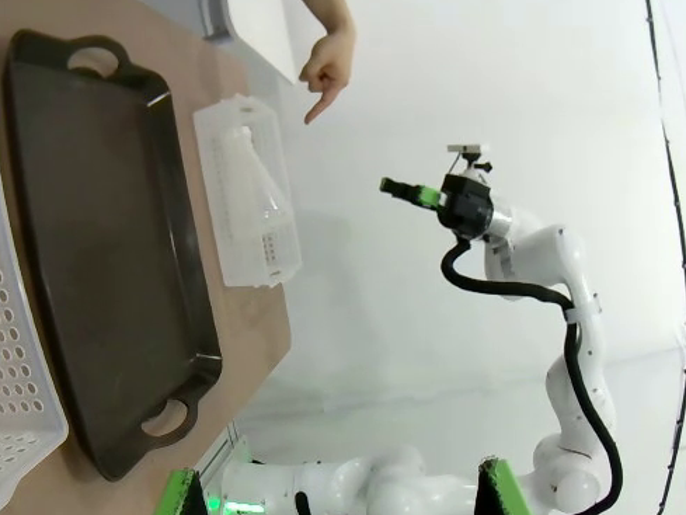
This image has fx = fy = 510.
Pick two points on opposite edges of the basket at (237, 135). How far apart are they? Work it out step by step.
Physical span ≈ 27.7 cm
Opposite edges: (231, 98), (264, 284)
Apparent span = √((264 - 231)² + (284 - 98)²) = 189 px
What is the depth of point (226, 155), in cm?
69.1
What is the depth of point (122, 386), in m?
0.468
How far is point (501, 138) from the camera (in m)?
1.478
